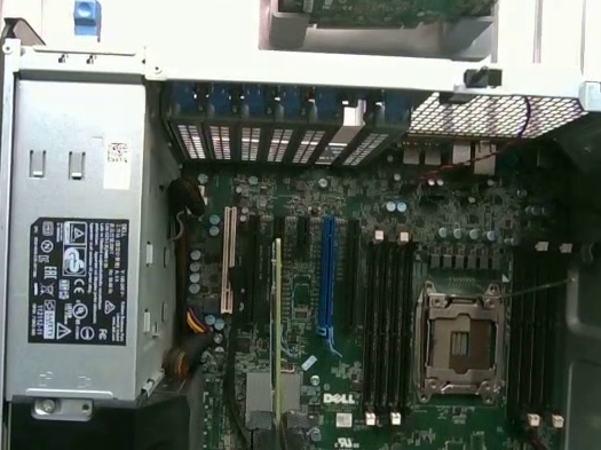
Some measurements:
Q1. If something moved straight from the lens to each object at the same pace, which trip, to the processor socket at pixel <460, 329> or the label at pixel <79, 257>, would be slower?
A1. the processor socket

Q2. If pixels are streamed from the bottom row upward, does the processor socket at pixel <460, 329> arrive before the label at pixel <79, 257>?
A2. yes

Q3. Suppose I mirror this picture across its horizontal axis. Would the label at pixel <79, 257> then appear on the left or right?
A3. left

Q4. If the processor socket at pixel <460, 329> were nudged away from the picture's centre line, which way would it travel, left or right?
A4. right

Q5. Splitting the image down the middle, would the left piece hold less or more of the label at pixel <79, 257> than the right piece?
A5. more

Q6. Suppose a depth-based mist overlay is applied to the picture. Which of the label at pixel <79, 257> or the processor socket at pixel <460, 329> would be hidden less by the mist?
A6. the label

